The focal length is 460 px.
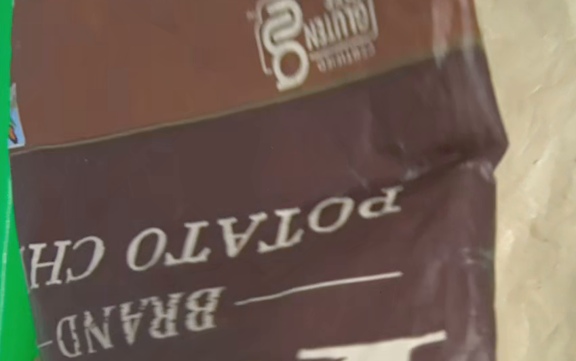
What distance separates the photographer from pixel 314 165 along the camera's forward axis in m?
0.10

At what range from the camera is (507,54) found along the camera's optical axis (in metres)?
0.15

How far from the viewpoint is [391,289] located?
8.4 centimetres

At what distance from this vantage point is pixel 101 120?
0.14 metres

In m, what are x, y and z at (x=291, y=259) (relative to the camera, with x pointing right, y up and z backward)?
(0.001, -0.016, -0.096)

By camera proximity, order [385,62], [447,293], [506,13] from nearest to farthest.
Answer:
1. [447,293]
2. [385,62]
3. [506,13]

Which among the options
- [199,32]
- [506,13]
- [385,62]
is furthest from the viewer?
[506,13]

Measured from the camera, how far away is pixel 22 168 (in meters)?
0.15

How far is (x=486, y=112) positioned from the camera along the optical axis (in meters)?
0.09

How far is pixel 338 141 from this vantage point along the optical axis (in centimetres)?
10.2

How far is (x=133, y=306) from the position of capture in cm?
11.2

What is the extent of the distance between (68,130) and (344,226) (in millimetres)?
90

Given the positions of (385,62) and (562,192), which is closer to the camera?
(385,62)

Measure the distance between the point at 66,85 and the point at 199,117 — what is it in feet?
0.17

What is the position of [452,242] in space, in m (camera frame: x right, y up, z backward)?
(0.032, -0.011, -0.085)

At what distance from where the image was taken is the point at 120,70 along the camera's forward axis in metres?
0.14

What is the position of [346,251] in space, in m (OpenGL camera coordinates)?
(0.012, -0.014, -0.091)

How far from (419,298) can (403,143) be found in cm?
3.1

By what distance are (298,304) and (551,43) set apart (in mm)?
121

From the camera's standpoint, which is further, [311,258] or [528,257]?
[528,257]

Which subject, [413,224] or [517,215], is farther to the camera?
[517,215]

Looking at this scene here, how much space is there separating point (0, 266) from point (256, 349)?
0.480 ft

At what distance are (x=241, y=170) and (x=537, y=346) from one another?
10.1cm
